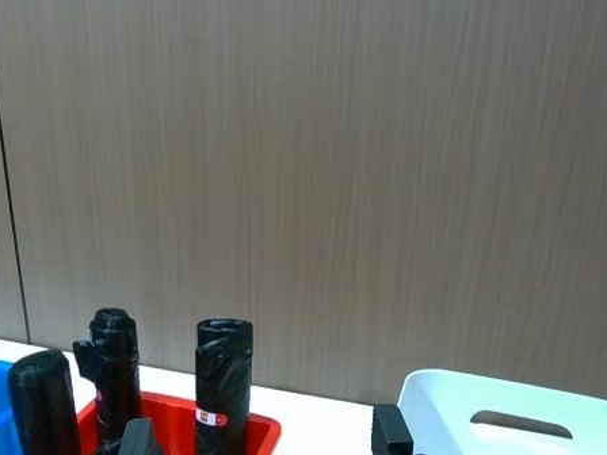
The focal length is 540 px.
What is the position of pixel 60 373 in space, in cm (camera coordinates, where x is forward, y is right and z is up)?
(34.3, -16.5, -9.9)

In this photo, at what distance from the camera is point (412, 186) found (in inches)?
21.53

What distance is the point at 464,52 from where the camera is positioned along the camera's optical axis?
509 mm

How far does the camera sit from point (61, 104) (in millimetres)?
603

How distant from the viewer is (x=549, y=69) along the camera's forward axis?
49.8 cm

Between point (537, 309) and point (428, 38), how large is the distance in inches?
11.19

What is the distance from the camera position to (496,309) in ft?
1.84

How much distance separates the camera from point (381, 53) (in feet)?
1.72

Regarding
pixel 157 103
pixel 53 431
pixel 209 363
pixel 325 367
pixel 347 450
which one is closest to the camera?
pixel 53 431

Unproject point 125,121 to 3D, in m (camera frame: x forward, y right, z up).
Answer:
(0.592, -0.201, 0.120)

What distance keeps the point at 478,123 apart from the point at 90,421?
1.469 ft

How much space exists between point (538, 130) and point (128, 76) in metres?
0.42

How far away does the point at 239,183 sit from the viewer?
583 mm

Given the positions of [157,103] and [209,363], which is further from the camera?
[157,103]

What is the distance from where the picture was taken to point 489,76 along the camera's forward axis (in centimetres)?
50.9

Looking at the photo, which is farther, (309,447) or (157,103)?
(157,103)

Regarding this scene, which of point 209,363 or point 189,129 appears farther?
point 189,129

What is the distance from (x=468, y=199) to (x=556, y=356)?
0.19 metres

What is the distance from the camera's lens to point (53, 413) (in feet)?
1.12

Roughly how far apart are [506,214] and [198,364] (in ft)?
1.07

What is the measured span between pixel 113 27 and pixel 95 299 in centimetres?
32.7

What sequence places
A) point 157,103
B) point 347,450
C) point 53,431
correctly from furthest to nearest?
point 157,103 > point 347,450 > point 53,431

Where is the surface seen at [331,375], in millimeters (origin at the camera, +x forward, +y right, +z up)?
(618, 32, -173)
